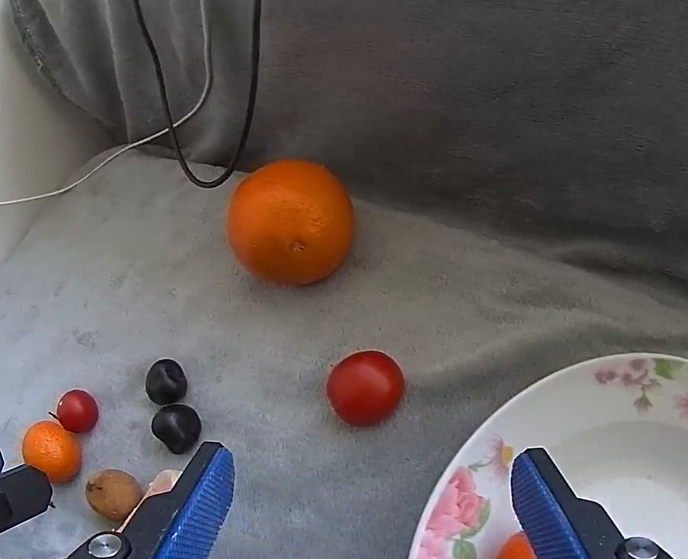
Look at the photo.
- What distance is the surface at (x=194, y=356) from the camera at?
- 24.6cm
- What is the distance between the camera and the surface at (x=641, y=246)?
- 21.3cm
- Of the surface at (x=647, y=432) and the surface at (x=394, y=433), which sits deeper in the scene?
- the surface at (x=394, y=433)
